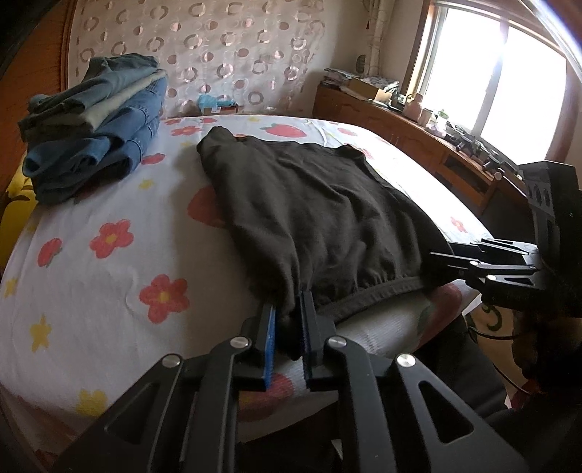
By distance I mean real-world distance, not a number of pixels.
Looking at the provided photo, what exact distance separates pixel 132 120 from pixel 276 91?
2065 millimetres

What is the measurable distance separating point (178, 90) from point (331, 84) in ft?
4.726

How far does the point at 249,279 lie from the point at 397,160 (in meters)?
0.404

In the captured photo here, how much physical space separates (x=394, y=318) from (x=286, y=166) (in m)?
0.183

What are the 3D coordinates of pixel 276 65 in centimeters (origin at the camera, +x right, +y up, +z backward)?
(-12.1, 162.1, -159.0)

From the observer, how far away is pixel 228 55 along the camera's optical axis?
1.385 metres

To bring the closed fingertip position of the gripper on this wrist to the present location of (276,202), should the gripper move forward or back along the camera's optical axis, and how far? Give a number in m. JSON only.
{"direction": "forward", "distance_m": 0.046}

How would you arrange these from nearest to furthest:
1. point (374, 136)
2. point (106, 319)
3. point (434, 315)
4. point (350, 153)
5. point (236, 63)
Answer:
point (106, 319)
point (434, 315)
point (350, 153)
point (374, 136)
point (236, 63)

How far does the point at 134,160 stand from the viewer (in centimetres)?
19.8

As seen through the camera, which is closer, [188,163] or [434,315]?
[434,315]

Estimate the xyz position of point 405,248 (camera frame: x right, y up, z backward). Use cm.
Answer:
(10.2, -0.6, -17.9)

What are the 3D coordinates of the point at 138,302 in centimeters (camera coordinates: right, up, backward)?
(-9.5, -3.8, -11.4)

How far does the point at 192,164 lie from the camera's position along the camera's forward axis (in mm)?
240

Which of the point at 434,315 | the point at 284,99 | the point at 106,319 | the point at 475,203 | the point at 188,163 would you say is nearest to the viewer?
the point at 106,319

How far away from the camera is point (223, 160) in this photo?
20.4 centimetres

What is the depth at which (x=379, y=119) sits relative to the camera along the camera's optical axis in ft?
4.693

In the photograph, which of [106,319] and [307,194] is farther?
[307,194]

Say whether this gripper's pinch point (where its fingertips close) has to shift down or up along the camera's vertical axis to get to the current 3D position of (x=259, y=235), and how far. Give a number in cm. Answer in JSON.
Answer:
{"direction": "up", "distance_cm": 3.9}

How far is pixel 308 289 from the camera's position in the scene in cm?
13.1

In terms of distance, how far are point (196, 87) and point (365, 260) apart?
209.6 centimetres

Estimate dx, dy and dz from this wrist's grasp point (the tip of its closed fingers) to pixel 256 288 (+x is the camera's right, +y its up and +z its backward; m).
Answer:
(-0.021, 0.005, -0.009)

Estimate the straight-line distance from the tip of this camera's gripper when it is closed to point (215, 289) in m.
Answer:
0.047

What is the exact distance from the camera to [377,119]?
144.8cm

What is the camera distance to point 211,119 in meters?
0.375

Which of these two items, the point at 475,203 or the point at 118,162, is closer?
the point at 118,162

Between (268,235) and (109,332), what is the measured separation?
0.123 metres

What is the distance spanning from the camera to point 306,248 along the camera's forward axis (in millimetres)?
151
